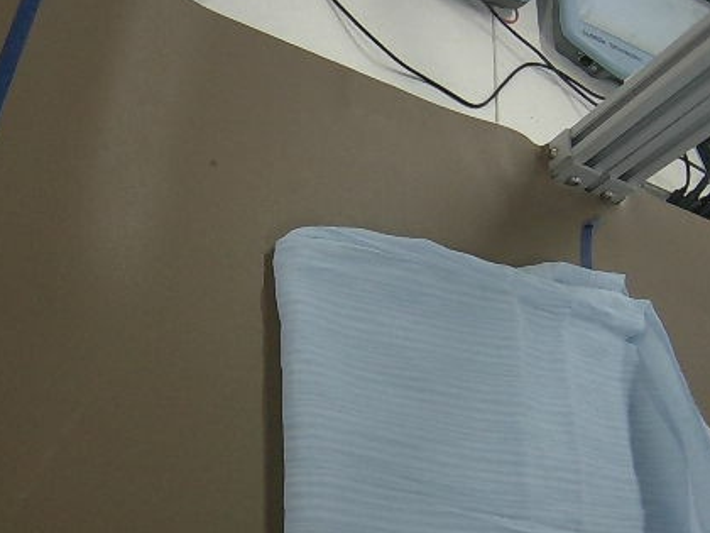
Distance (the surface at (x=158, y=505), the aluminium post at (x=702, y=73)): 402 mm
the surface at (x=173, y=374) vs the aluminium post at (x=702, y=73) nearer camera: the surface at (x=173, y=374)
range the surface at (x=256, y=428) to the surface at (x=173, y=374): 50 mm
